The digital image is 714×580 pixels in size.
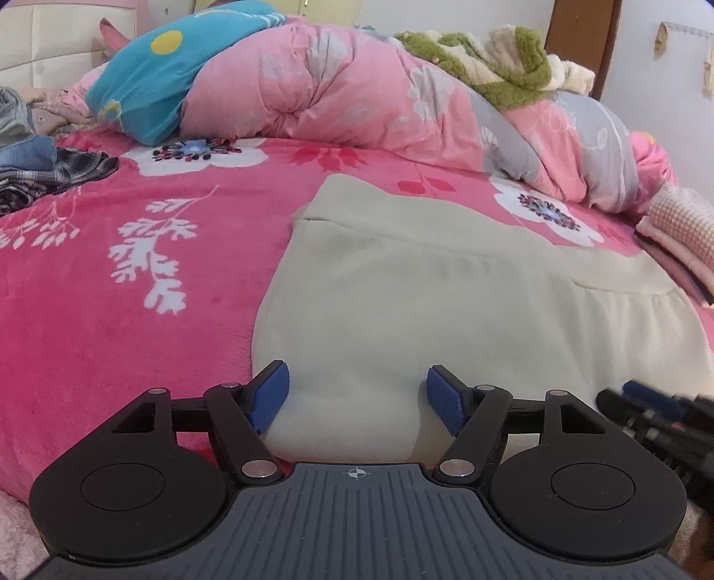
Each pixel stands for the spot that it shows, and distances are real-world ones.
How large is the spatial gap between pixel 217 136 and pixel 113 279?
1.176ft

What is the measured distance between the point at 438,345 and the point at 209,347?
0.120 m

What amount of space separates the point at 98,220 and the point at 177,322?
0.568 ft

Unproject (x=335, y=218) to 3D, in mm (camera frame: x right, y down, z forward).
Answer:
(-15, -52, 226)

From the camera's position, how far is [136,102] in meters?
0.370

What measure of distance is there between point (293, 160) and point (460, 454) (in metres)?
0.465

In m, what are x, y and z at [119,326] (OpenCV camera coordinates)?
(-0.136, 0.019, 0.155)

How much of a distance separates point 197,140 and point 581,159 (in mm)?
725

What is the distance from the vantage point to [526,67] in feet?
1.441

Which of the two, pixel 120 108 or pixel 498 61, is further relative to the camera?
pixel 498 61

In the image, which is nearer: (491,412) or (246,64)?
(491,412)

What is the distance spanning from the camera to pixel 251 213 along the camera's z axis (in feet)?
0.963

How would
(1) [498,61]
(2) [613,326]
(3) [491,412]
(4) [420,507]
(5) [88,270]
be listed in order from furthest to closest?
1. (1) [498,61]
2. (2) [613,326]
3. (5) [88,270]
4. (3) [491,412]
5. (4) [420,507]

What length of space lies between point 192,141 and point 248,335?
0.406m

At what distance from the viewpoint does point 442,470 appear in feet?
0.195

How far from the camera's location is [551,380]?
0.522ft

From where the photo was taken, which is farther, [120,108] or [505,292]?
[120,108]

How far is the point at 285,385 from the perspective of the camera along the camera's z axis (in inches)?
5.04

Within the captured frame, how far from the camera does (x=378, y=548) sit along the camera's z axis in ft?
0.132

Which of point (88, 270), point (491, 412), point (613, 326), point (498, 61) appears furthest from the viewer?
point (498, 61)

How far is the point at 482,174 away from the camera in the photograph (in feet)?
1.930

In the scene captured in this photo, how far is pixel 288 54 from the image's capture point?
16.73 inches

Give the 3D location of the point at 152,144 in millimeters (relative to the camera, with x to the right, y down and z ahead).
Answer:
(-319, -232, 411)
